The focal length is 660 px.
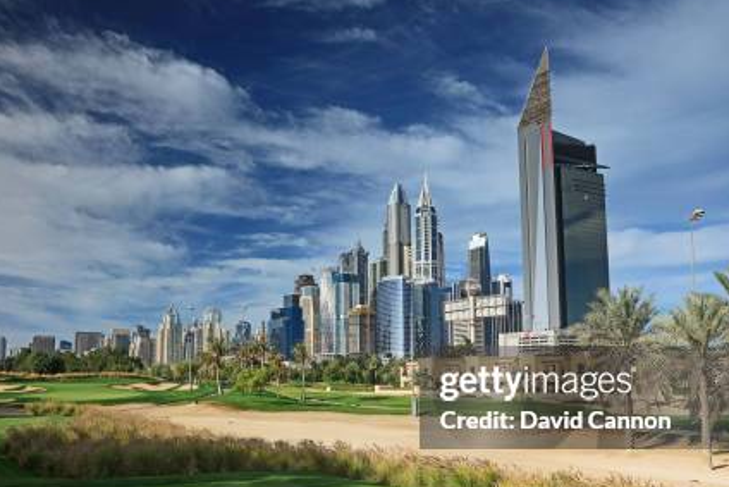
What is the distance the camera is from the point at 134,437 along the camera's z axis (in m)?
23.5

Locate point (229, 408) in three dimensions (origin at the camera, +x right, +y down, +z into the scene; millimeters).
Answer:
(-13324, 16286, 63929)

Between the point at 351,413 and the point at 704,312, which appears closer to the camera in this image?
the point at 704,312

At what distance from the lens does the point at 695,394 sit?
36.5 meters

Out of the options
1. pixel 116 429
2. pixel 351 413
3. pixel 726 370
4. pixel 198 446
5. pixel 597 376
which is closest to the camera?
pixel 198 446

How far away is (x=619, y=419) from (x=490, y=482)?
2993 centimetres

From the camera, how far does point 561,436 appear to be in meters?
45.2

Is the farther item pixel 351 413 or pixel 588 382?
pixel 351 413

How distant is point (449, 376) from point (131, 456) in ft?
92.3

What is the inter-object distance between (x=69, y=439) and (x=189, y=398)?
5159 centimetres

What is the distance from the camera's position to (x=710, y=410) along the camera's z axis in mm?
35756

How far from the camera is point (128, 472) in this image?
18810 mm

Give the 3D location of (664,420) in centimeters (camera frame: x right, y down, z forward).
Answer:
(2130, 1268, 4805)

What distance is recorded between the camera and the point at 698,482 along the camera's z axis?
27474mm

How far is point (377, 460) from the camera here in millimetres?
20476

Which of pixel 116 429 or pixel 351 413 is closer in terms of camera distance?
pixel 116 429

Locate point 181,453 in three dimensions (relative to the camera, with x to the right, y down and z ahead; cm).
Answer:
(-572, 655, 2007)

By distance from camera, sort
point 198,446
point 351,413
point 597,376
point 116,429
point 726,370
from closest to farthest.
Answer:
point 198,446
point 116,429
point 726,370
point 597,376
point 351,413

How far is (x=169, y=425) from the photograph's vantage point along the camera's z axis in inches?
1171

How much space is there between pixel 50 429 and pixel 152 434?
4.29m

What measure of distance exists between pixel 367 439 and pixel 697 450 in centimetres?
1939

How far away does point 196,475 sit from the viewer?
58.1 feet

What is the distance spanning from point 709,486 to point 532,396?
45.4 meters
